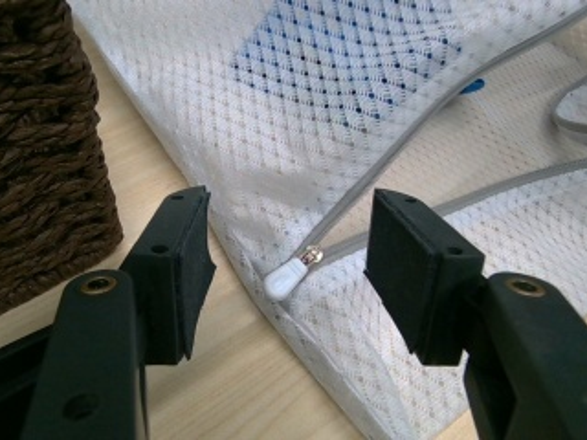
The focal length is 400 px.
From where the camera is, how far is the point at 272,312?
0.15m

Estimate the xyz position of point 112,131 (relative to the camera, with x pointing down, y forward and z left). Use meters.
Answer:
(-0.043, 0.183, 0.087)

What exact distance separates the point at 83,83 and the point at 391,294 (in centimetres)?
8.8

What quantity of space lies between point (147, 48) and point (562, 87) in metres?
0.27

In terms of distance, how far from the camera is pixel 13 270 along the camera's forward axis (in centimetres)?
12.0

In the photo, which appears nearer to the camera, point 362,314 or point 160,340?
point 160,340

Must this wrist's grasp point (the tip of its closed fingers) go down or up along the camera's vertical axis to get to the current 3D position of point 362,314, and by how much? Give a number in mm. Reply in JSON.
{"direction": "down", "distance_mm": 31}

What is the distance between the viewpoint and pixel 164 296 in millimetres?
79

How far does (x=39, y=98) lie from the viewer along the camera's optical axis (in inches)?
3.28

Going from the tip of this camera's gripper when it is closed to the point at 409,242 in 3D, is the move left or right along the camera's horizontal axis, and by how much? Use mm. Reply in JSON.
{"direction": "right", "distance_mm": 24}

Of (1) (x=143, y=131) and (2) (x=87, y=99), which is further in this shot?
(1) (x=143, y=131)

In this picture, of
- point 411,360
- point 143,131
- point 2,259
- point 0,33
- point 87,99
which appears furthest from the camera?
point 143,131

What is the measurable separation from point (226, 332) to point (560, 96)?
0.27m

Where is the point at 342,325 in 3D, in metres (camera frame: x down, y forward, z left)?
(0.041, 0.155, -0.018)

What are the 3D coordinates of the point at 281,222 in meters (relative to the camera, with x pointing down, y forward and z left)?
(0.001, 0.164, 0.005)

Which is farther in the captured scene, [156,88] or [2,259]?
[156,88]

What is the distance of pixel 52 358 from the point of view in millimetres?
54

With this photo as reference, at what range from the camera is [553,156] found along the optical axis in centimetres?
24.8

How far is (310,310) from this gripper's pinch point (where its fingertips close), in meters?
0.05

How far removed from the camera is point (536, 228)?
215 mm

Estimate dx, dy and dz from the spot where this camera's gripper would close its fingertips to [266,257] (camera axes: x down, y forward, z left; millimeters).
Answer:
(9, 45, 13)

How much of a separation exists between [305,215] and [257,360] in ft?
0.20

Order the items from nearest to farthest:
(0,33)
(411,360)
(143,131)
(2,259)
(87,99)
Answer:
1. (0,33)
2. (87,99)
3. (2,259)
4. (411,360)
5. (143,131)

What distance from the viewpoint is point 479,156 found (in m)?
0.23

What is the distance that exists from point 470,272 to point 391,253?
2.1cm

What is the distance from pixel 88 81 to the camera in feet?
0.29

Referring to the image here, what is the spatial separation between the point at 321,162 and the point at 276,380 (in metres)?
0.09
